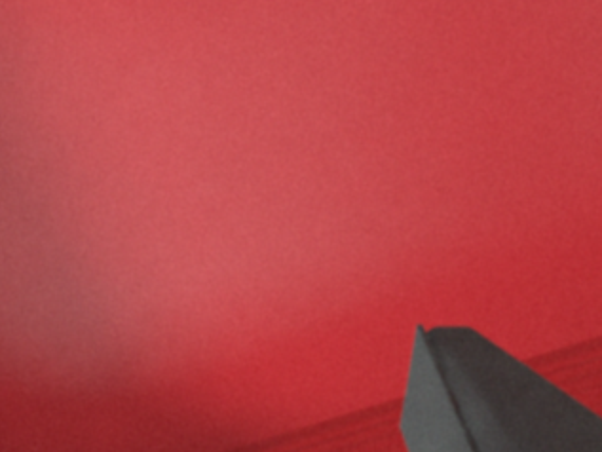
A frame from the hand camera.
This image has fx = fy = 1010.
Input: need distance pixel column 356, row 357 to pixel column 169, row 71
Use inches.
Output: About 3.3 inches
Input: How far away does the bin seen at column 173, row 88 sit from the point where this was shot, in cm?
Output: About 19.7 centimetres
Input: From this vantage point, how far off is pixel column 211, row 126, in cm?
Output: About 20.3 centimetres
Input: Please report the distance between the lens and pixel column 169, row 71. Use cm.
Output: About 19.5 centimetres
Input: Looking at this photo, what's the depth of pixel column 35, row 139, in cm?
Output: About 19.8 centimetres
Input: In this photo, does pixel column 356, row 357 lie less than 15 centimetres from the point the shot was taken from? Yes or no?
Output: No
